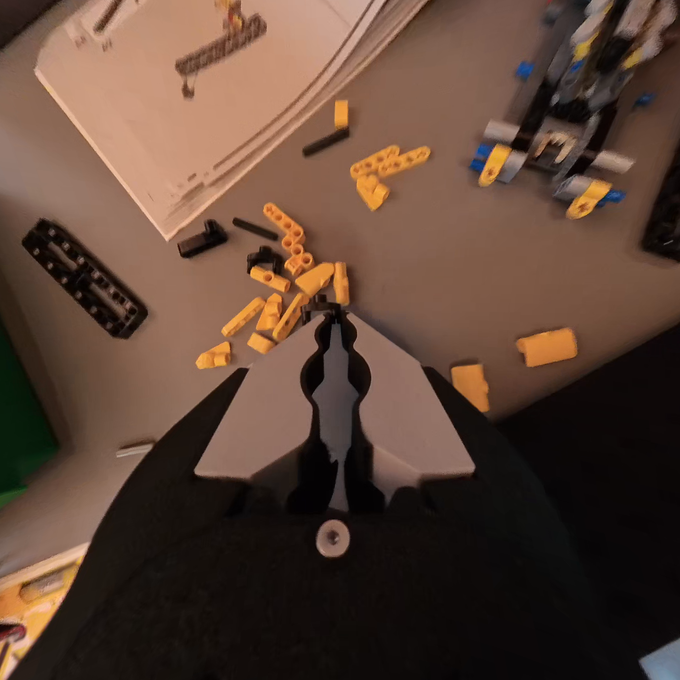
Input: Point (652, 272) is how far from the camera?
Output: 150 millimetres, roughly.
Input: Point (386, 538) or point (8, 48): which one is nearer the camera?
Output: Point (386, 538) is in front.
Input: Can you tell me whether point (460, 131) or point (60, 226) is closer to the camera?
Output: Closer: point (460, 131)
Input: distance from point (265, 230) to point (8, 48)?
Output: Roughly 277 millimetres in a straight line.
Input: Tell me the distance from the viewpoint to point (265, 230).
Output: Looks like 176 millimetres.
